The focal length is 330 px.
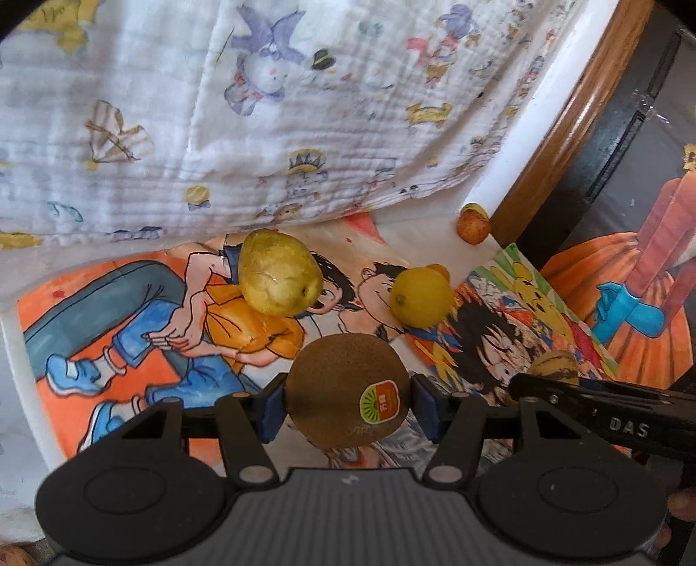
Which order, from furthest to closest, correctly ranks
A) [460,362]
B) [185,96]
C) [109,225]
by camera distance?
[460,362], [109,225], [185,96]

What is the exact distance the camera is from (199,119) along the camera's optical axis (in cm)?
12.6

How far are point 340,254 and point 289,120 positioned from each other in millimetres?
169

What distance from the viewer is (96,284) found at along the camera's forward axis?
0.503 feet

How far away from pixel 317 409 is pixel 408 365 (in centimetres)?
13.6

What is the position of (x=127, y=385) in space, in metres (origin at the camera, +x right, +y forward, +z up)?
(-0.112, 0.130, -0.042)

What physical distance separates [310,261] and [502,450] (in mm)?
209

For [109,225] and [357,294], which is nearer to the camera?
[109,225]

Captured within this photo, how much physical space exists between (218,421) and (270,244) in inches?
5.33

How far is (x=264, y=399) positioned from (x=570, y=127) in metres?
0.687

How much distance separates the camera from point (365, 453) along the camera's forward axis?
0.573ft

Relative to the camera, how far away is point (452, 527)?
43 mm

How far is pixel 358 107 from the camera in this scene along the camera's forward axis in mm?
193

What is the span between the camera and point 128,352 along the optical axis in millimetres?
142

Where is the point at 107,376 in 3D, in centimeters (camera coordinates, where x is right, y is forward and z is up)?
(-12.3, 12.6, -3.8)

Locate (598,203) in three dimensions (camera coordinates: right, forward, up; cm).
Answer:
(63.7, 62.0, 25.3)

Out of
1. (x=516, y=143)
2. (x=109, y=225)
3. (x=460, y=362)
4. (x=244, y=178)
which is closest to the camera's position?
(x=109, y=225)

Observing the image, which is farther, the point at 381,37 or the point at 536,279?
the point at 536,279

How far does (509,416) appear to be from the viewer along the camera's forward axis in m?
0.089

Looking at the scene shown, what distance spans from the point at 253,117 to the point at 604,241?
868mm

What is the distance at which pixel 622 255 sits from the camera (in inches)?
24.17

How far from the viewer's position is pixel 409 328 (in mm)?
284

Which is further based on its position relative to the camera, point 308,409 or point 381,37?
point 381,37
